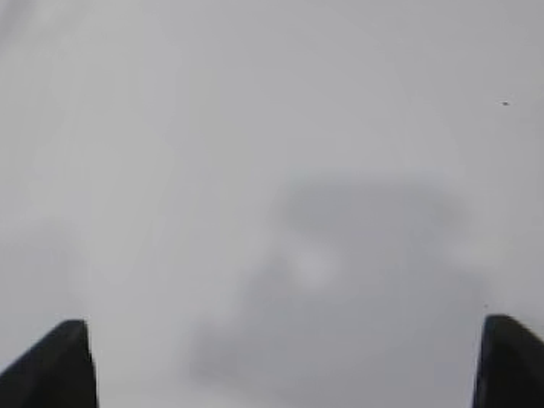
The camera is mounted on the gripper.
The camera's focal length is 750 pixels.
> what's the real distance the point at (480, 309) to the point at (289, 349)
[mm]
~108 mm
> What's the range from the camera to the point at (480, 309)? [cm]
~40 cm
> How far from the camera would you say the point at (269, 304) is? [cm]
~39 cm
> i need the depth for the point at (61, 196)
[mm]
~418 mm
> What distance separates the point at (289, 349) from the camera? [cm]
~38 cm
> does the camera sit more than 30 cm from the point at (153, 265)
yes
